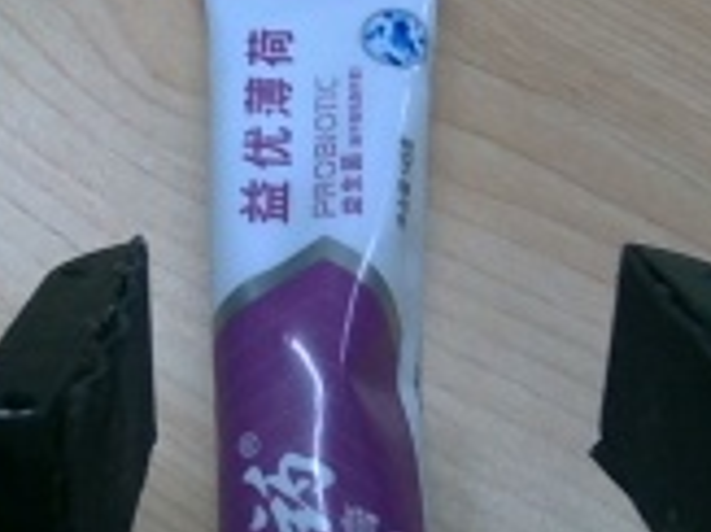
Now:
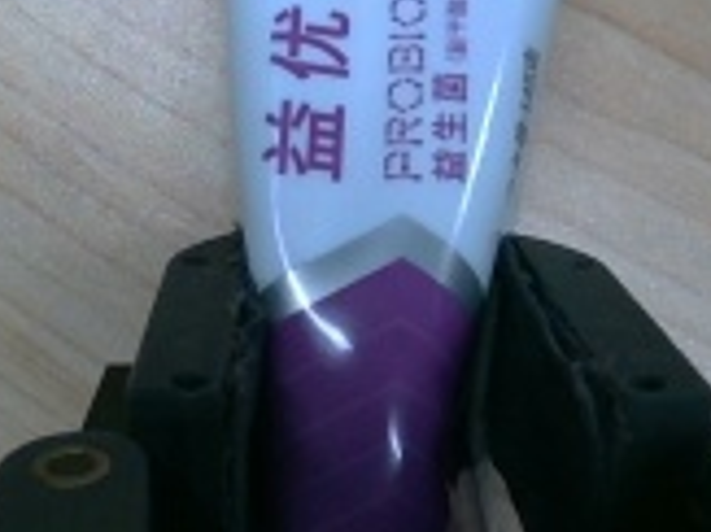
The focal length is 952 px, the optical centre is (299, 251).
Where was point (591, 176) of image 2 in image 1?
[474, 231]
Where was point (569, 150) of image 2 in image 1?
[460, 215]
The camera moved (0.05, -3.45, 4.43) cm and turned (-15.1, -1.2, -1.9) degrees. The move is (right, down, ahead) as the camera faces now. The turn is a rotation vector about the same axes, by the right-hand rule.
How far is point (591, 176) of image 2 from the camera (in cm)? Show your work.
Same point in image 1: (474, 231)
Lens distortion: small
Corrected for the turn = (474, 231) rotated by (15.1, 1.2, 1.9) degrees = (507, -21)
Parallax in y = -21 - 176 = -197 px
Pixels from centre = -21 - 251 = -272 px
Depth = (focal length * move down - pixels from centre * move ahead) / parallax = (952 * (-3.45) - (-272) * 4.43) / (-197) = (-3284.4 - (-1204.96)) / (-197) = -2079.44 / (-197) = 10.6 cm
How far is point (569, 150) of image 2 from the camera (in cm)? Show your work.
Same point in image 1: (460, 215)
Lens distortion: small
Corrected for the turn = (460, 215) rotated by (15.1, 1.2, 1.9) degrees = (494, -39)
Parallax in y = -39 - 150 = -189 px
Pixels from centre = -39 - 251 = -290 px
Depth = (focal length * move down - pixels from centre * move ahead) / parallax = (952 * (-3.45) - (-290) * 4.43) / (-189) = (-3284.4 - (-1284.7)) / (-189) = -1999.7 / (-189) = 10.6 cm
